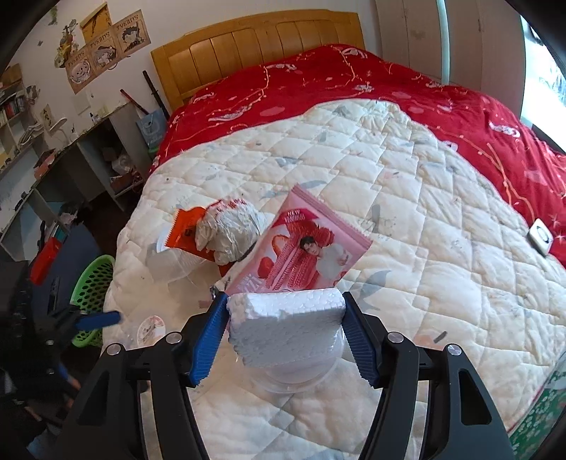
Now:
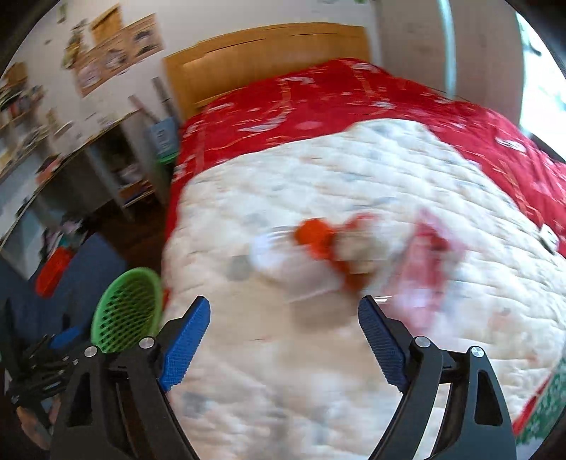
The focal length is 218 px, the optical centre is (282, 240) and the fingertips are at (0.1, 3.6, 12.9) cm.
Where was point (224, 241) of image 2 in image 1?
[150, 230]
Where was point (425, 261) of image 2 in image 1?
[279, 257]
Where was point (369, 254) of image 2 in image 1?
[217, 245]
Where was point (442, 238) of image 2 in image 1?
[316, 226]
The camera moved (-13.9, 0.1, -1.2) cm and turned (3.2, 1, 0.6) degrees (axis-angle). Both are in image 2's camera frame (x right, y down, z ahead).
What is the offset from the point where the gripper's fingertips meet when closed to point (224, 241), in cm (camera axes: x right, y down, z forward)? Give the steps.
Match in image 1: (150, 230)
Lens distortion: too large to triangulate
Depth by eye ≈ 32.3 cm
Right of the camera = (x - centre x) * depth / focal length = (224 - 282) * 32.3 / 218 = -8.6 cm
Down from the camera = (y - centre y) * depth / focal length = (241 - 240) * 32.3 / 218 = 0.1 cm
From the fingertips = (right, down, depth) - fingertips = (-8.6, 0.1, 32.3) - (0.1, 3.6, 12.9) = (-8.7, -3.5, 19.4) cm
Would the fingertips close on that exact spot? no
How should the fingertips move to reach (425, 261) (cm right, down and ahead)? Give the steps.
Match in image 1: (279, 257)
Lens distortion: too large to triangulate
Depth by eye ≈ 17.5 cm
Right of the camera ≈ 13.7 cm
Down from the camera ≈ 2.0 cm
From the fingertips = (right, down, depth) - fingertips = (13.7, 2.0, 17.5) - (0.1, 3.6, 12.9) = (13.6, -1.6, 4.6) cm
Would the fingertips close on that exact spot? no
